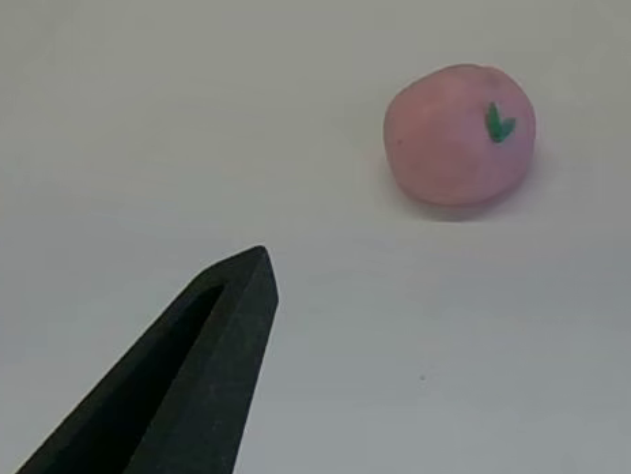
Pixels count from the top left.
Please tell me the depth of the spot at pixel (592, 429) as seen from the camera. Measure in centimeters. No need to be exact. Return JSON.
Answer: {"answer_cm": 28}
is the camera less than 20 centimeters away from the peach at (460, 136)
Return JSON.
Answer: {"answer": false}
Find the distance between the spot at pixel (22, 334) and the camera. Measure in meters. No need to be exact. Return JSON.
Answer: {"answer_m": 0.33}
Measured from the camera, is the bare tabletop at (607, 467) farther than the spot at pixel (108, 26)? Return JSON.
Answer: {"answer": false}
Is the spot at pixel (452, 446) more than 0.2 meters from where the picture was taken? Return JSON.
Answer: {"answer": true}
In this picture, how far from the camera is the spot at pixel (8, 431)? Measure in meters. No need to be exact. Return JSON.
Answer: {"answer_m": 0.30}
